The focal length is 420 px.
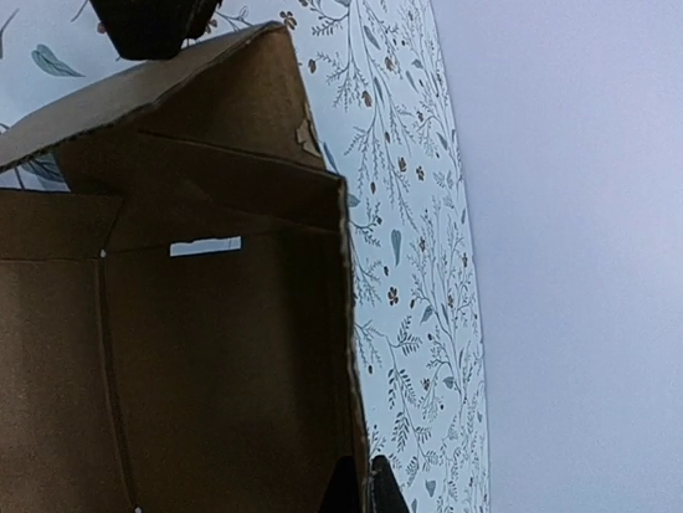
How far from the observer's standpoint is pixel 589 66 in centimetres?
43.3

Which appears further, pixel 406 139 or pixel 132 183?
pixel 406 139

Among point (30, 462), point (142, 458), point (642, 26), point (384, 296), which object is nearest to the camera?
point (30, 462)

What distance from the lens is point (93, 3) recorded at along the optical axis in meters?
0.070

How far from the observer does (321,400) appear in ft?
0.418

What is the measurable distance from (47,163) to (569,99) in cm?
53.7

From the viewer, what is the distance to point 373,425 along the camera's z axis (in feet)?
1.041

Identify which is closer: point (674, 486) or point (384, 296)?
point (384, 296)

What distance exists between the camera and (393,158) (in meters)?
0.381

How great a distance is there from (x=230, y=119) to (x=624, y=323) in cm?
52.5

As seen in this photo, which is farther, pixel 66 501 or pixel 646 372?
pixel 646 372

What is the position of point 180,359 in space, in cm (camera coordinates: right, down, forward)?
(-6.1, 3.9, 14.9)

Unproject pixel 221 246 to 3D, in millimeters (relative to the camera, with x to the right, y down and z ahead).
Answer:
(-41, -3, 142)

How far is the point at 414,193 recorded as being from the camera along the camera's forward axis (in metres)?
0.409

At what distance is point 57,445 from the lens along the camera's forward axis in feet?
0.419

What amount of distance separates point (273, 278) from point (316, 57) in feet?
0.736

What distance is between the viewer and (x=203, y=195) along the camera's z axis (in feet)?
0.440

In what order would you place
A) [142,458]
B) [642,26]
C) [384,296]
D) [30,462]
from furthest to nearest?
[642,26]
[384,296]
[142,458]
[30,462]

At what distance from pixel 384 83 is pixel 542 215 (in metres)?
0.268

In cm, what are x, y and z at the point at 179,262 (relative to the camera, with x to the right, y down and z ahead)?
(-5.9, 0.2, 14.8)

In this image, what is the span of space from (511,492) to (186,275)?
0.623 meters

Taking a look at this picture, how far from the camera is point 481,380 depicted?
0.538 metres

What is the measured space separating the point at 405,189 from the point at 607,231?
274mm
